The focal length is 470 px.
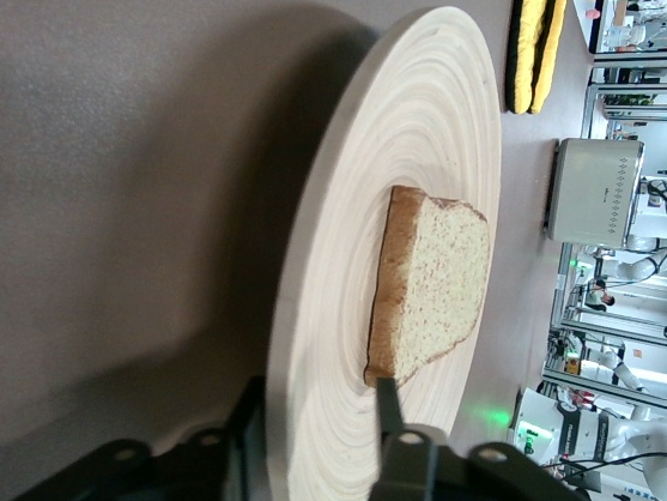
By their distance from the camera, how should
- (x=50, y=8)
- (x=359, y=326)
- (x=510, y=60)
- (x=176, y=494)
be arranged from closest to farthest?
(x=176, y=494) < (x=50, y=8) < (x=359, y=326) < (x=510, y=60)

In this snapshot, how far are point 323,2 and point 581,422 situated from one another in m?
1.191

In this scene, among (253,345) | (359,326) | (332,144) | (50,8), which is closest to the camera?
(50,8)

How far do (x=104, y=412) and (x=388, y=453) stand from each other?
3.54 inches

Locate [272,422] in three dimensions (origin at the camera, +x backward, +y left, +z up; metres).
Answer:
(-0.142, 0.018, -0.052)

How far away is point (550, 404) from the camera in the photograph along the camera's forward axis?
1.133 metres

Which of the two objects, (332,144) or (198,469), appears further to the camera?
(332,144)

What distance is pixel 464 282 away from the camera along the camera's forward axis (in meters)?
0.339

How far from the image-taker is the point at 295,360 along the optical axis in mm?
139

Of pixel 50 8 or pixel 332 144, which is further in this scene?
pixel 332 144

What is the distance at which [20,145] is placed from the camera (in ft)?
0.374

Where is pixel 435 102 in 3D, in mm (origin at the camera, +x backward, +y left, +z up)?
(-261, -58, 84)

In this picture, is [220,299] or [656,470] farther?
[656,470]

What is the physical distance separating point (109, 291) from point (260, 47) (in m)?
0.105

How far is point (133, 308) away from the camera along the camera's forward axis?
0.488ft

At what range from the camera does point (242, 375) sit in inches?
7.86

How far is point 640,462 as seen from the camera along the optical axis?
100.1 centimetres

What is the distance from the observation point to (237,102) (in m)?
0.173

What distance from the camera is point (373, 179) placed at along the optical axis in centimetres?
23.2

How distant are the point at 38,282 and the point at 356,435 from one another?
188 mm

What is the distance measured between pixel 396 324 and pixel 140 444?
0.559 feet

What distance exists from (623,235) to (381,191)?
97.7 centimetres

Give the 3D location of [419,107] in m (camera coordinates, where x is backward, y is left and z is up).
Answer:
(-0.249, -0.047, 0.078)
